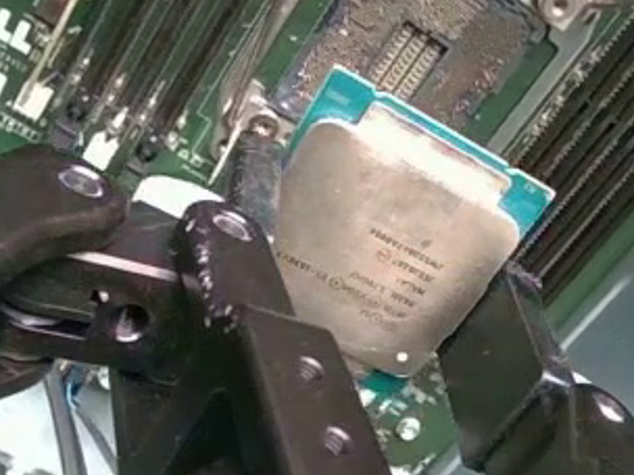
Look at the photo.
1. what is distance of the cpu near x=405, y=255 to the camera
Looks like 14.4 centimeters.
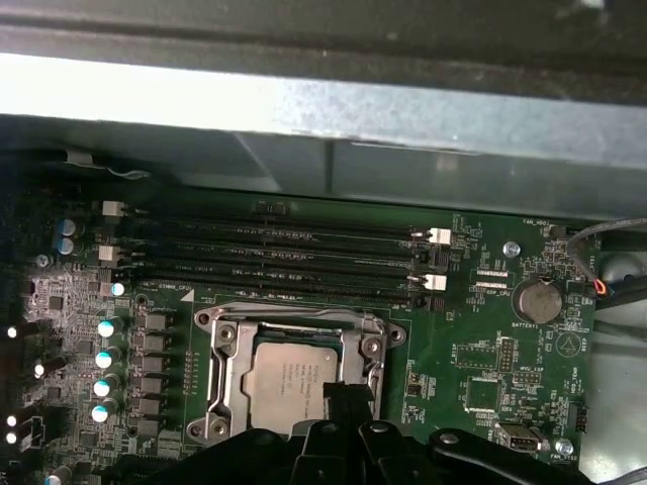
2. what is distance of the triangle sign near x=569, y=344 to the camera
Looks like 19.7 centimeters.
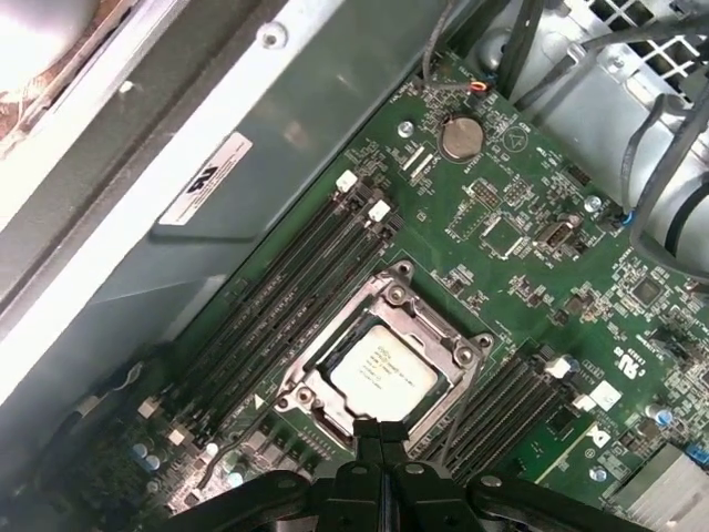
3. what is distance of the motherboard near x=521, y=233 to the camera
Looks like 22.4 centimeters.
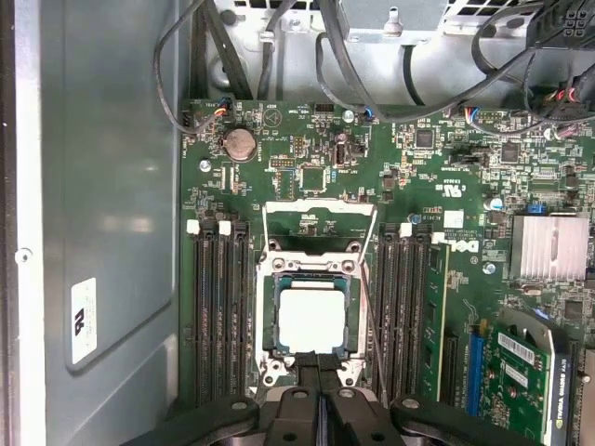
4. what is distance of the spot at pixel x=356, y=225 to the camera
Looks like 25.2 centimeters.
